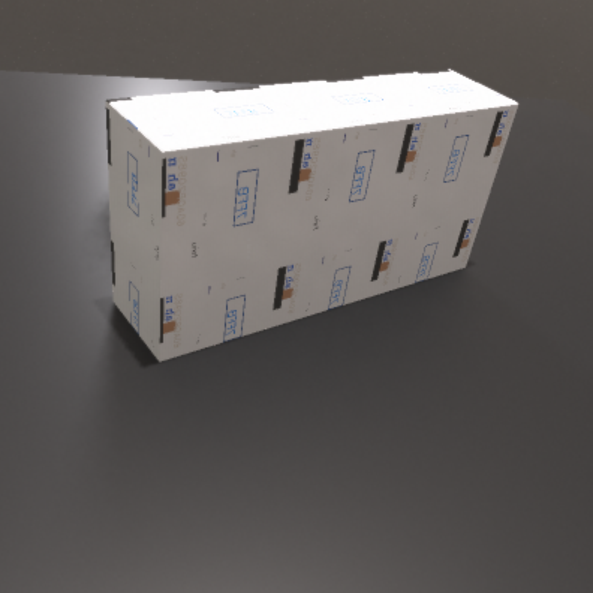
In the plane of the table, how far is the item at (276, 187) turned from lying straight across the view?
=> roughly 34°
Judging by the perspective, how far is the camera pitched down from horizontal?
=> roughly 34°
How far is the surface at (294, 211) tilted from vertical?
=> roughly 0°
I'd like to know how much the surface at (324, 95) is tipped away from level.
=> roughly 0°
